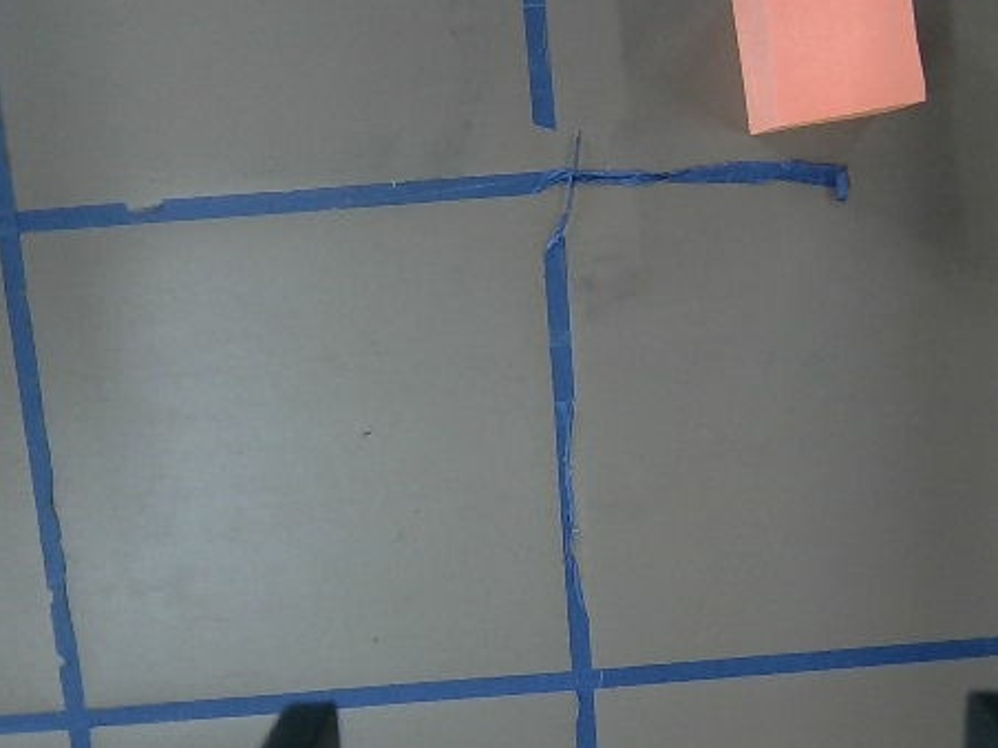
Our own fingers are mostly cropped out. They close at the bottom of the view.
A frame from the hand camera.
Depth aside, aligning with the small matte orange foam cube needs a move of nine centimetres right and fifteen centimetres up.
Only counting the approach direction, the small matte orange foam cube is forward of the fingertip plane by twenty-six centimetres.
